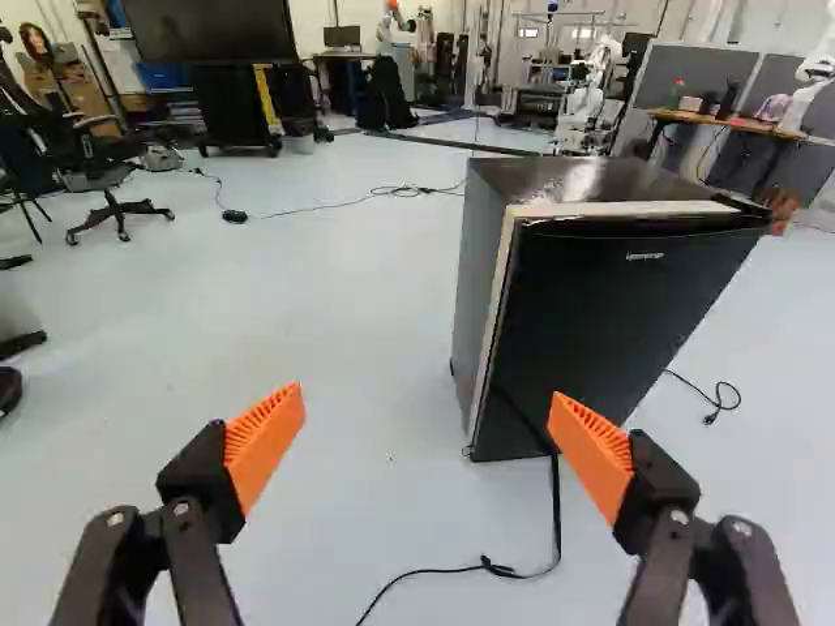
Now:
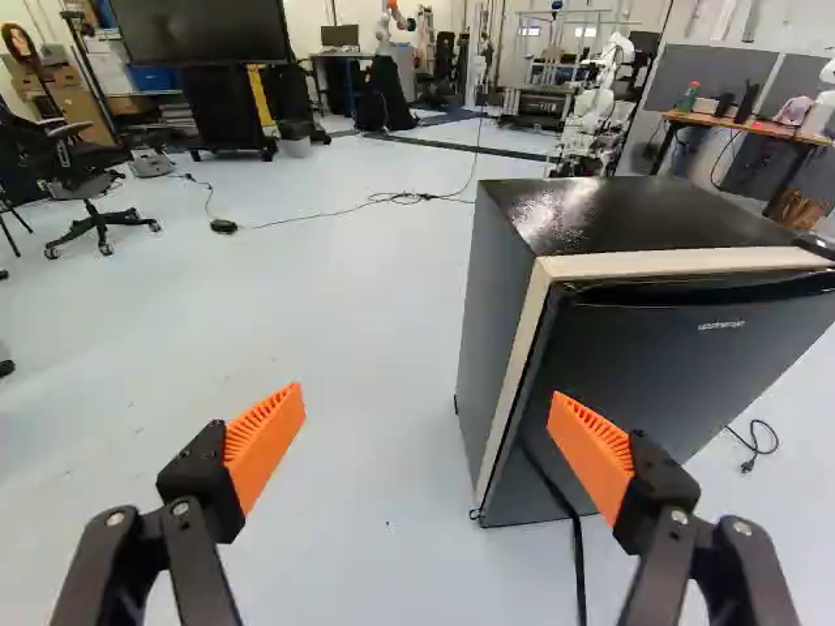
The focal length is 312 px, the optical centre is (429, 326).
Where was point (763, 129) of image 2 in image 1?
[743, 125]
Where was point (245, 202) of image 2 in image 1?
[253, 195]
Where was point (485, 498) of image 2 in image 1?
[474, 438]
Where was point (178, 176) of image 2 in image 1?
[187, 171]
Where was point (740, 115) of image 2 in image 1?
[721, 112]
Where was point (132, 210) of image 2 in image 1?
[147, 201]
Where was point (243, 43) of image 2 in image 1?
[249, 43]
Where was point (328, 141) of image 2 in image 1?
[330, 138]
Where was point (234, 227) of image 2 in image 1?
[244, 217]
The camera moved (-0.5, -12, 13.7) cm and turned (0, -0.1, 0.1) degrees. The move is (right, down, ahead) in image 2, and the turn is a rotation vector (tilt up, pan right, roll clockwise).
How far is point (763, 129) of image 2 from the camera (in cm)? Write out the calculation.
Same point in image 1: (743, 125)
Lens distortion: too large to triangulate
Depth by eye ~ 205.3 cm
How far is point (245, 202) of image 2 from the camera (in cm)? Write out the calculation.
Same point in image 1: (253, 195)
Lens distortion: small
With the camera's turn undone = (253, 195) rotated by (0, 0.1, -0.1) degrees = (253, 195)
Shift in x = 253 - 245 = 8 px, too small to triangulate
Depth by eye ~ 270.9 cm
